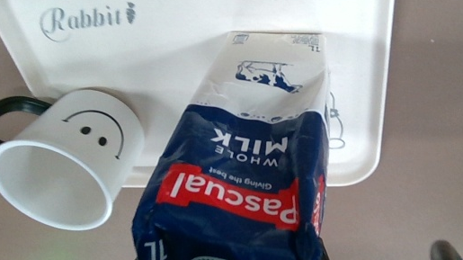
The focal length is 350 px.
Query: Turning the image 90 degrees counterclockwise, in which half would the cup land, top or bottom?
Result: bottom
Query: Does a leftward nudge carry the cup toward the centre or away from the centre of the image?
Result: away from the centre
